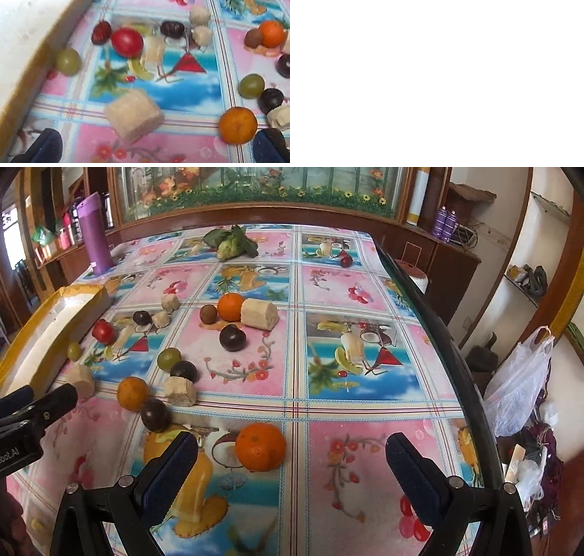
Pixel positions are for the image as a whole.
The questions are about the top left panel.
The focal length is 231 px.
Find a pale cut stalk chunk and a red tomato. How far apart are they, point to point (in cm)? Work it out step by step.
Pale cut stalk chunk: pixel (133, 113), depth ≈ 15.6 cm
Red tomato: pixel (127, 42), depth ≈ 21.7 cm
Difference in the image plane ≈ 5.6 cm
Depth difference = 21.7 - 15.6 = 6.1 cm
Straight-line distance = sqrt(difference in the image plane^2 + depth difference^2) = sqrt(5.6^2 + 6.1^2) = 8.3 cm
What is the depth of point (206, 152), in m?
0.17
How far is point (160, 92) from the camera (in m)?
0.21
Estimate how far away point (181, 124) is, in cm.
18.8
